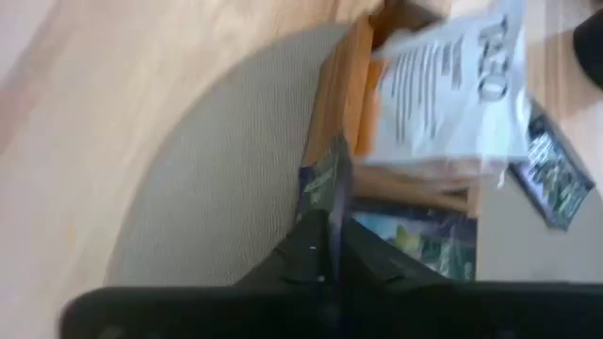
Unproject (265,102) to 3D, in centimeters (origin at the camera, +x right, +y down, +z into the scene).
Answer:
(-1.9, -3.9, 17.1)

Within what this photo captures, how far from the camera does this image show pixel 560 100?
0.273 metres

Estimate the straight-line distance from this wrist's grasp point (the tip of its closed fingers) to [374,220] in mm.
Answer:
43

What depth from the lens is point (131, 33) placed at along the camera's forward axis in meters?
0.154

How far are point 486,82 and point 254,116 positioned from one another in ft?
0.355

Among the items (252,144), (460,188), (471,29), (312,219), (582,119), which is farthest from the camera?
(582,119)

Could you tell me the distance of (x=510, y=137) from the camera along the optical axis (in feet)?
0.345

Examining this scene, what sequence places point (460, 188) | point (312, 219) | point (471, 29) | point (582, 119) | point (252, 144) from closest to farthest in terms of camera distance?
point (312, 219) < point (471, 29) < point (460, 188) < point (252, 144) < point (582, 119)

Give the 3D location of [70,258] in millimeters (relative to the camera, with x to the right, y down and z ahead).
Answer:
(-95, 36, 126)

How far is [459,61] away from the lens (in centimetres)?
11.8

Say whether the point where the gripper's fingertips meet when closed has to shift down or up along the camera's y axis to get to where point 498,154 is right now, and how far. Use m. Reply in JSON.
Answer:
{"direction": "up", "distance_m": 0.024}

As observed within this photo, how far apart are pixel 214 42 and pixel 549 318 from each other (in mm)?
177

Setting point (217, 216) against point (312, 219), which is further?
point (217, 216)

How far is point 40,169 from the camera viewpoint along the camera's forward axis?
0.421ft

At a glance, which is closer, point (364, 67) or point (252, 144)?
point (364, 67)

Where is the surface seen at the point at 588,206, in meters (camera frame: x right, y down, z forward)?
(0.240, 0.029, 0.252)

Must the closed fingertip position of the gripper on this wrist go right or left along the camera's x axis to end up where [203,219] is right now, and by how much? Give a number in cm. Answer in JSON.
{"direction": "left", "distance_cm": 5.6}

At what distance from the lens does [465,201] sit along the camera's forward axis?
13.9cm

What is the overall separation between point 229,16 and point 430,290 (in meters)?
0.179

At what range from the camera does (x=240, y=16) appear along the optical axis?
0.178 meters

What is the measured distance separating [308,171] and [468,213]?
0.076m

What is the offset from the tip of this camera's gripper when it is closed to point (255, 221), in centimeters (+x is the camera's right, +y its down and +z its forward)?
(-3.2, 0.7, 4.6)

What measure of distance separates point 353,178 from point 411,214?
3.9cm

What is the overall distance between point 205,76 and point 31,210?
0.097 m

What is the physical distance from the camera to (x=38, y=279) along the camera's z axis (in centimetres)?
12.1

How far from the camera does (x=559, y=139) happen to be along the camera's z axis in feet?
0.813

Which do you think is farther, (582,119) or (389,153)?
(582,119)
